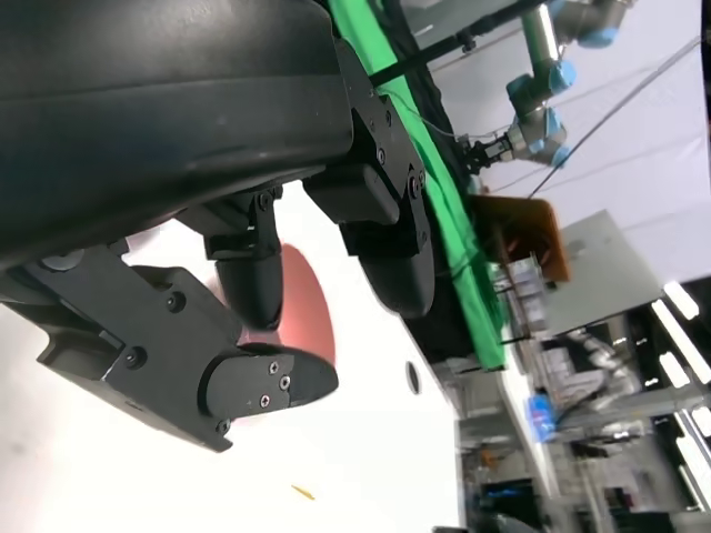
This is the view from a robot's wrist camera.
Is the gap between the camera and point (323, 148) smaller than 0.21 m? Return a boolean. true
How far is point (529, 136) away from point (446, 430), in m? 0.984 m
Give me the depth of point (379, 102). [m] 0.119 m
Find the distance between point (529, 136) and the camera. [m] 1.378 m
